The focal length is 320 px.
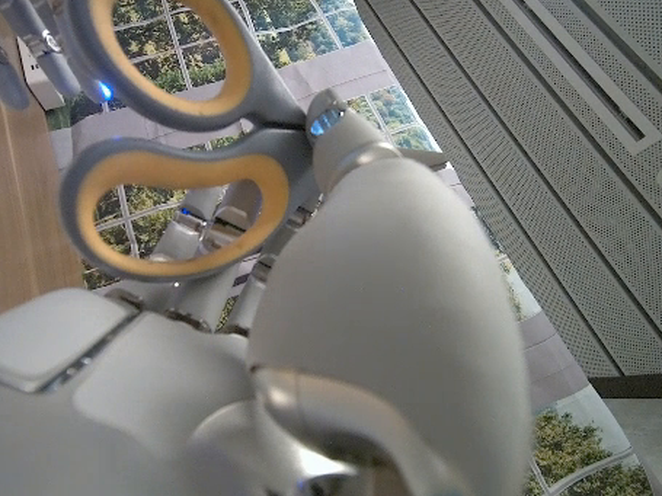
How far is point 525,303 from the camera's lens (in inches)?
28.08

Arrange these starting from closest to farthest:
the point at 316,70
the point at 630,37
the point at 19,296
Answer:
the point at 19,296
the point at 316,70
the point at 630,37

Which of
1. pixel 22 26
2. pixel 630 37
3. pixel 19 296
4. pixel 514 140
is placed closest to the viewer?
pixel 22 26

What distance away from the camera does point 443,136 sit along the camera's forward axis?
171.8cm

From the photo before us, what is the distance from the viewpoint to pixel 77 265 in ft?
1.821

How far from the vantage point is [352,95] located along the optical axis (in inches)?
31.63

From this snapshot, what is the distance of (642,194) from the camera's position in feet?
3.824

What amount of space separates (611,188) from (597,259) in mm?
245

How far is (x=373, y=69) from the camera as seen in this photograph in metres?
0.842

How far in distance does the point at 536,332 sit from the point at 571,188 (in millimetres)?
848

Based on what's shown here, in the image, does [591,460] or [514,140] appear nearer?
[591,460]

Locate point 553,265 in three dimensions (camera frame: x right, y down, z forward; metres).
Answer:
(0.890, 0.069, 1.463)

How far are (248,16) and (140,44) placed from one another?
11.42 inches

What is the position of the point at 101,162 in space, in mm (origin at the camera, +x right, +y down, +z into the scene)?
(-56, -19, 71)

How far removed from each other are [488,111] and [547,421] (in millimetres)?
1196

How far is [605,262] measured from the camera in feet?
4.283

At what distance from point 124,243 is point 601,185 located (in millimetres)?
1480

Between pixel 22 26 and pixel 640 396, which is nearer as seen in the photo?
pixel 22 26

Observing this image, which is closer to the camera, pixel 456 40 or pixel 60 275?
pixel 60 275

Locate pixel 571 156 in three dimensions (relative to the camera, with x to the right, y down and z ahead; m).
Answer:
(0.836, -0.298, 1.292)

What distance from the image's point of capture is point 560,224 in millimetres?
1393

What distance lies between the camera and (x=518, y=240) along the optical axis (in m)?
1.555

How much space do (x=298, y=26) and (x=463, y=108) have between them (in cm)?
97.4
